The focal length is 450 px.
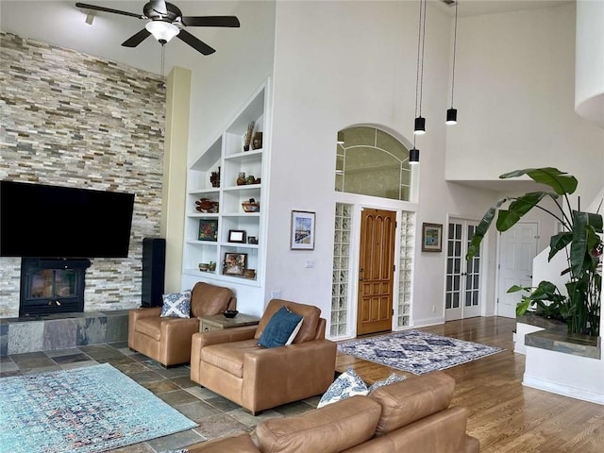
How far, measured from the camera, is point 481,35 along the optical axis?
8.25m

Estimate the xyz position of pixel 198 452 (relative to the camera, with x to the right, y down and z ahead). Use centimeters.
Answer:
(-37, 82, 162)

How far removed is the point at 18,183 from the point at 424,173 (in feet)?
20.3

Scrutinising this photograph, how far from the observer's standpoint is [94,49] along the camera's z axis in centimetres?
632

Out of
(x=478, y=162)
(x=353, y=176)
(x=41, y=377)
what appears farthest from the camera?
(x=478, y=162)

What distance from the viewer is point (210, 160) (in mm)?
7031

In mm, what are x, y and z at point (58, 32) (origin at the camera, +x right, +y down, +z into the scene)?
(-3204, -2557, 5898)

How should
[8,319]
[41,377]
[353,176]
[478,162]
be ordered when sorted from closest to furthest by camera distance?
[41,377] < [8,319] < [353,176] < [478,162]

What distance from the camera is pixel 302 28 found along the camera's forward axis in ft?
19.8

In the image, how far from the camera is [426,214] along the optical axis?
8.06 metres

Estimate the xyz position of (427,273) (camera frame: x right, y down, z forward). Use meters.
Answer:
(2.30, 0.85, 8.18)

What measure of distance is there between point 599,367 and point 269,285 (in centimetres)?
367

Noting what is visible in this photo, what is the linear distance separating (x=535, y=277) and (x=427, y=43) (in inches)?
178

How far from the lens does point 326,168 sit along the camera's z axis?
20.9 feet

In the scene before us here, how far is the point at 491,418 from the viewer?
13.1 feet

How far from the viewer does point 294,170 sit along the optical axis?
595 cm

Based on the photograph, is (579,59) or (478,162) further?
(478,162)

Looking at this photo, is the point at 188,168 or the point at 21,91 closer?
the point at 21,91

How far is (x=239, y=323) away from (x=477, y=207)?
6.35 metres

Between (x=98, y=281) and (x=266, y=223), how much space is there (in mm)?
2745

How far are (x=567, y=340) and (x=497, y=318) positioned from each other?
5.28m

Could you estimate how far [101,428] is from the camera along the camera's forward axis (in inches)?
136

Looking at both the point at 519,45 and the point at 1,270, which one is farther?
the point at 519,45
